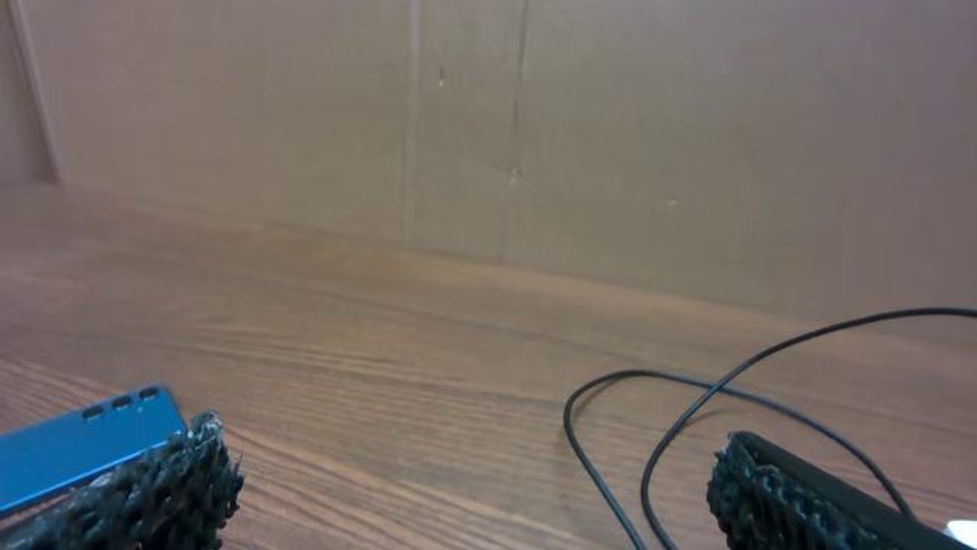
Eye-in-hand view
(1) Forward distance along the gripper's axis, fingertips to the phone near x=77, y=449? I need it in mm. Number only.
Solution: 172
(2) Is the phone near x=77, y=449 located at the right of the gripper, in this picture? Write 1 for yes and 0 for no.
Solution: 0
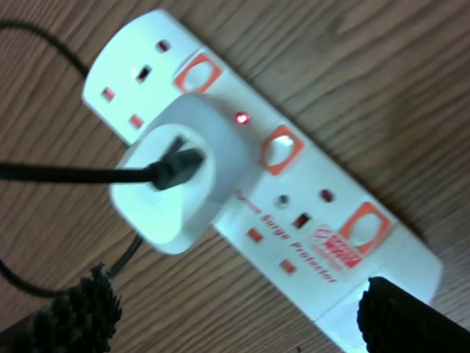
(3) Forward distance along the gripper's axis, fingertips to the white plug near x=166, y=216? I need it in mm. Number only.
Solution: 40
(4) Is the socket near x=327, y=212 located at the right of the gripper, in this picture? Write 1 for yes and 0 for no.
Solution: 1
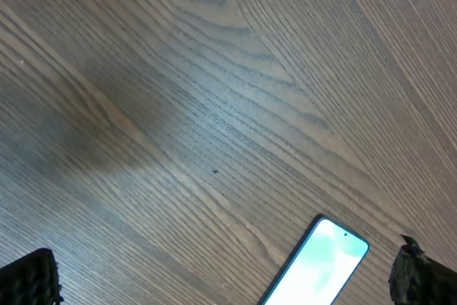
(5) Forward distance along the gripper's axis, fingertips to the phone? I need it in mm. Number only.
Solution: 174
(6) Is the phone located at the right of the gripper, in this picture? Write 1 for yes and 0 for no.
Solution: 1
